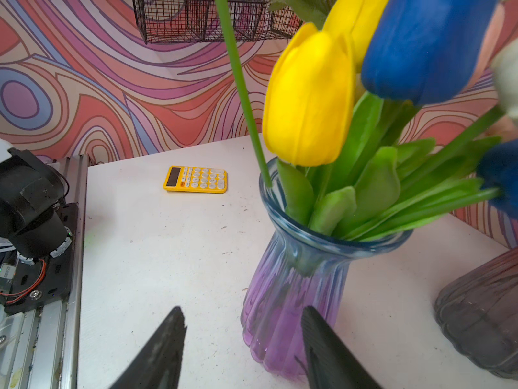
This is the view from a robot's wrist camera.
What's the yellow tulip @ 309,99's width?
approximately 1.2 in
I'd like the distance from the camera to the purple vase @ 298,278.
approximately 6.8 in
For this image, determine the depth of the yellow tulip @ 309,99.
approximately 2.9 in
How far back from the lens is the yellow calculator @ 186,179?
approximately 19.9 in
